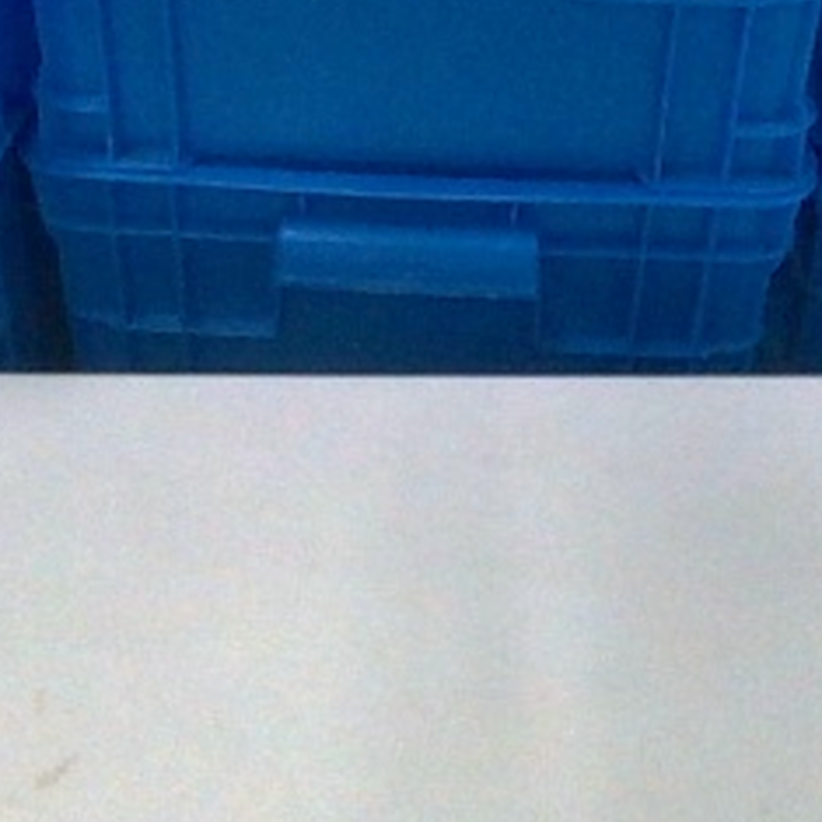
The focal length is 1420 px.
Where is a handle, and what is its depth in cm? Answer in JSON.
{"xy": [316, 253], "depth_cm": 54.7}
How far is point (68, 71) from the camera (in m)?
0.534
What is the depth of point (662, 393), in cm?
51.7
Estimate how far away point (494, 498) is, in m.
0.471
